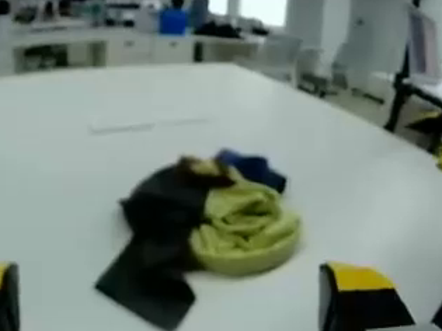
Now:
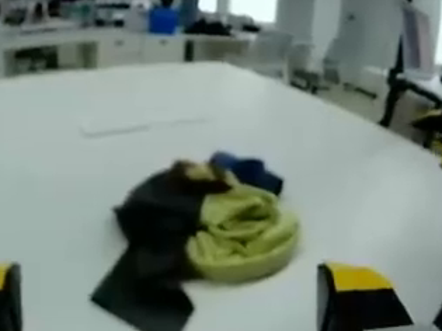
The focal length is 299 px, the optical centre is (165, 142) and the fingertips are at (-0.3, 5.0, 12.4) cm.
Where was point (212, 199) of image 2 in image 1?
[216, 194]
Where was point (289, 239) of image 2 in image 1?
[291, 234]
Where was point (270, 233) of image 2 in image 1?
[272, 228]
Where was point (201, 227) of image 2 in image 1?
[205, 221]
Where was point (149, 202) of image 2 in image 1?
[156, 194]
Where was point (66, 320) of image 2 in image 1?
[70, 308]
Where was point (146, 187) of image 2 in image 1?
[153, 180]
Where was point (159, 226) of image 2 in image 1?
[164, 218]
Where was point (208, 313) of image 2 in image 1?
[210, 304]
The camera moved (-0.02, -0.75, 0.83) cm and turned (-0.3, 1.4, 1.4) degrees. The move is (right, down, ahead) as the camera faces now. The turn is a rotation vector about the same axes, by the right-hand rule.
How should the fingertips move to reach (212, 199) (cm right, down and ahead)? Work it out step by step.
Match in image 1: (216, 194)
Lens distortion: small
With the camera's turn undone = (216, 194) rotated by (0.3, -1.4, -1.4) degrees = (210, 191)
Parallax in y = 191 - 199 = -8 px, too small to triangulate
Depth by eye ~ 31.8 cm
Right of the camera ~ 5.1 cm
Down from the camera ~ 6.2 cm
Offset = (right, down, depth) - fingertips = (5.1, 6.2, 31.8) - (-0.3, 5.0, 12.4) = (5.4, 1.2, 19.4) cm
If I closed now, would that point be between the fingertips? no
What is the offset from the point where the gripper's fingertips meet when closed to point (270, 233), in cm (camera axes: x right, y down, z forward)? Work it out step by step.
Match in image 1: (272, 228)
Lens distortion: large, but it mostly cancels out here
With the camera's turn undone = (272, 228) rotated by (0.3, -1.4, -1.4) degrees = (266, 223)
Parallax in y = 223 - 233 = -10 px
Pixels from centre = 223 - 142 = 81 px
Depth = (focal length * move down - pixels from centre * move ahead) / parallax = (299 * (-0.75) - 81 * 0.83) / (-10) = (-224.25 - 67.23) / (-10) = -291.48 / (-10) = 29.1 cm
Right of the camera ~ 11.0 cm
Down from the camera ~ 9.6 cm
Offset = (right, down, depth) - fingertips = (11.0, 9.6, 29.1) - (-0.3, 5.0, 12.4) = (11.3, 4.6, 16.7) cm
If I closed now, would that point be between the fingertips? no
